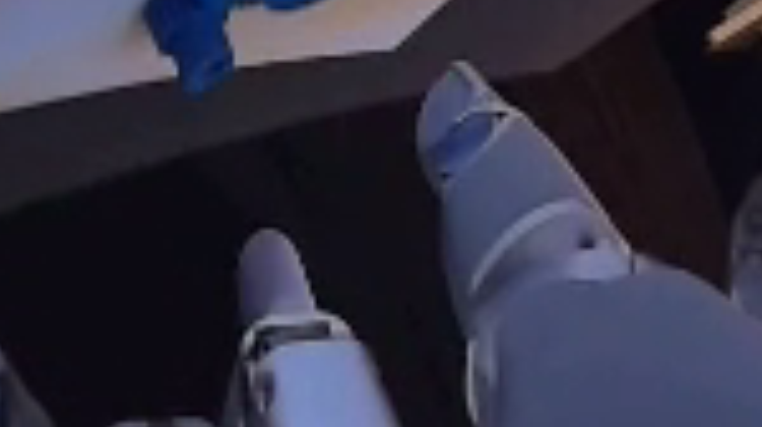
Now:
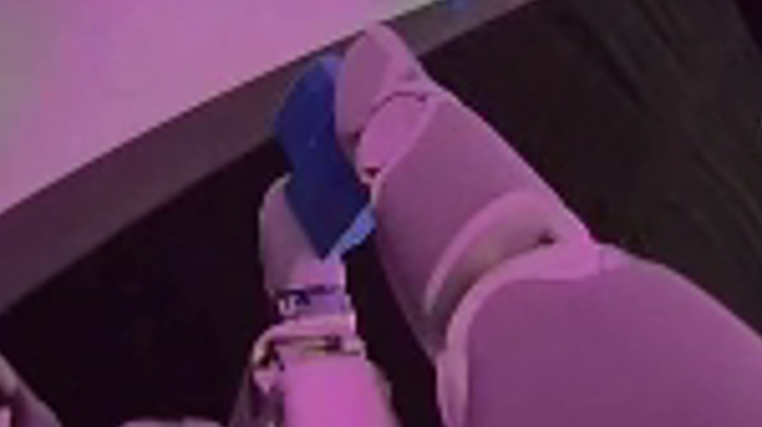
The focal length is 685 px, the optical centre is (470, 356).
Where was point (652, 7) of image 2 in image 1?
[607, 126]
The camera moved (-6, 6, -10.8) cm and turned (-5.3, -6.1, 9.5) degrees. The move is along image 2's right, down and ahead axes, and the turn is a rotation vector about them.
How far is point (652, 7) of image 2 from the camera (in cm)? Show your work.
In image 1: (607, 126)
Lens distortion: too large to triangulate
Depth: about 187.5 cm
